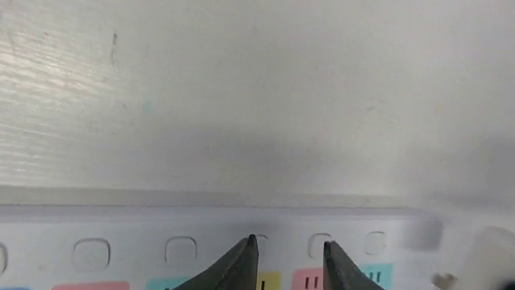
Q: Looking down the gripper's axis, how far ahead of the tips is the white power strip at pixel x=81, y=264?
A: 1.7 centimeters more.
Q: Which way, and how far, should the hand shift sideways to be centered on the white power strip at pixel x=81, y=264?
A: 10.3 centimeters to the left, more or less.
